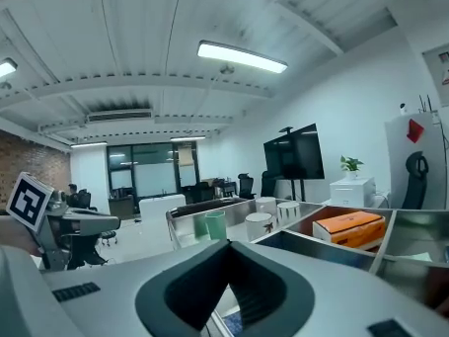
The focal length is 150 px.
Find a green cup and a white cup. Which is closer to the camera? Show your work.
Green cup: pixel (216, 218), depth ≈ 45.8 cm
White cup: pixel (260, 224), depth ≈ 36.5 cm
Comparison: 36.5 < 45.8
Answer: white cup
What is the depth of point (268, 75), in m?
2.386
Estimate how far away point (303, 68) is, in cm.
207.7
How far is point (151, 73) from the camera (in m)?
1.940
